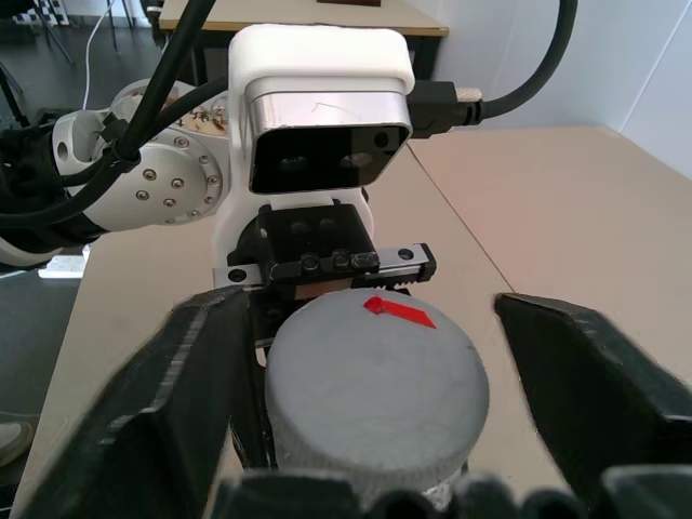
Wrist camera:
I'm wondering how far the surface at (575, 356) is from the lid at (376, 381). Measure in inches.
1.5in.
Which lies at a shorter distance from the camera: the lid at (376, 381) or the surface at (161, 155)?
The lid at (376, 381).
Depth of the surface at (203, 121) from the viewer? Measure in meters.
0.192m.
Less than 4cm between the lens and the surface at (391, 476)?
No.
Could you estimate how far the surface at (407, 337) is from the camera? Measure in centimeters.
9.7cm.
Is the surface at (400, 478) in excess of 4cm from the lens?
Yes.
